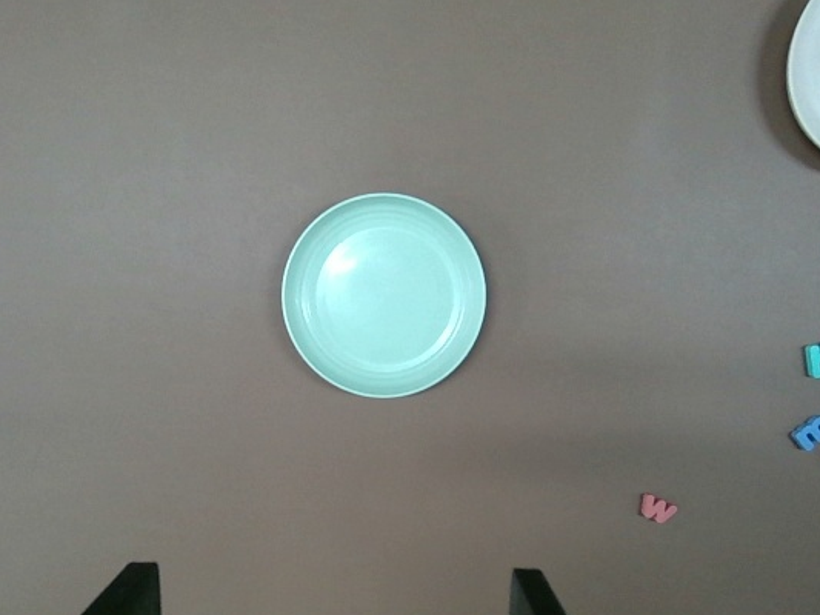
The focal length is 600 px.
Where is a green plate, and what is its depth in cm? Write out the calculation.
Pixel: (385, 297)
Edge pixels: (282, 295), (486, 295)
Size in the image = 486 − 282 = 204 px
Actual size ≈ 20.2 cm
Distance from the camera = focal length × actual size ÷ size in the image = 600 × 20.2 ÷ 204 = 59.4 cm
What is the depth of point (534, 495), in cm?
63.9
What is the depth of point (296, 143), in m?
0.590
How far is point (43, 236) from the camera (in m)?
0.614
